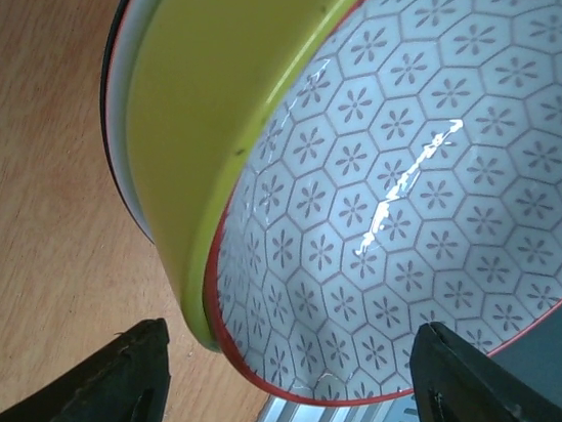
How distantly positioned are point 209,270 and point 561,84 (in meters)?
0.108

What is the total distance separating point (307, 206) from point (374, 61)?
4.5cm

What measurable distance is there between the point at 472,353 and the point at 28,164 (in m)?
0.168

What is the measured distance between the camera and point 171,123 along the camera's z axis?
0.206 feet

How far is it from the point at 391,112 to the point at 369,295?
58mm

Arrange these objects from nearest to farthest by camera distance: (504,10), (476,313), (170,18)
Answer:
(170,18) → (504,10) → (476,313)

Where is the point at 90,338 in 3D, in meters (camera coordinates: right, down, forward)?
(-0.090, 0.060, 0.191)

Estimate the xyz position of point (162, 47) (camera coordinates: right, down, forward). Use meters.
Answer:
(-0.020, -0.027, 0.066)

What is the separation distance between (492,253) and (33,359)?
19.7 cm

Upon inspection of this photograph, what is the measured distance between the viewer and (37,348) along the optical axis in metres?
0.183

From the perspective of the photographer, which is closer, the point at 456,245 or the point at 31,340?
the point at 456,245

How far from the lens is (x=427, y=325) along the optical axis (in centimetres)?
8.7

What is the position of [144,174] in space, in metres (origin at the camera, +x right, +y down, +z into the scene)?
(-0.025, -0.007, 0.072)

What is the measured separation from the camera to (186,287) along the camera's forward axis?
0.064 meters

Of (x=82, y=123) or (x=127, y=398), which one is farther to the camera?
(x=82, y=123)

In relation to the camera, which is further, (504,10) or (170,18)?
(504,10)

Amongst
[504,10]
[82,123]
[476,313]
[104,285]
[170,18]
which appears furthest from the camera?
[104,285]

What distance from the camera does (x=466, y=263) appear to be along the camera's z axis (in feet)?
0.425

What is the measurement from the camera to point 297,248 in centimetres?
12.1

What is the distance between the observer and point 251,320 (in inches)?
3.73

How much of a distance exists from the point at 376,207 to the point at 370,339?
0.136 feet

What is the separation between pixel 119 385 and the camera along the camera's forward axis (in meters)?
0.070

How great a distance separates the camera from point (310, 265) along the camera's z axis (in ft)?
0.403
